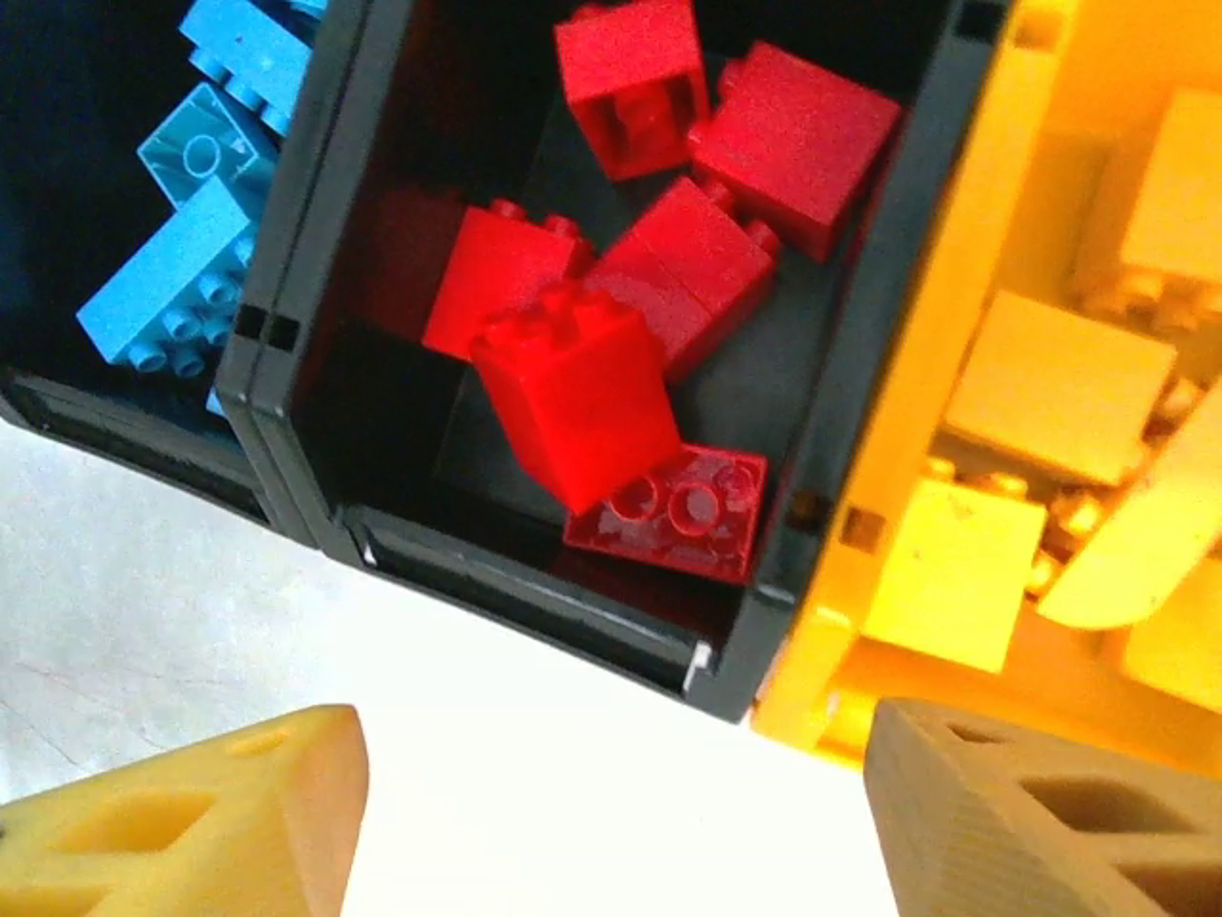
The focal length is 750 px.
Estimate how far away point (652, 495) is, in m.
0.19
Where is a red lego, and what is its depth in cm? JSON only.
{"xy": [795, 138], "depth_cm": 17.6}
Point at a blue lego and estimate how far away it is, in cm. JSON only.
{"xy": [167, 306], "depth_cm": 21.7}
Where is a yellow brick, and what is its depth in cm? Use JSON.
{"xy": [1058, 390], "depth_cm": 16.2}
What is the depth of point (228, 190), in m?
0.21
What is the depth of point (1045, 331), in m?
0.16
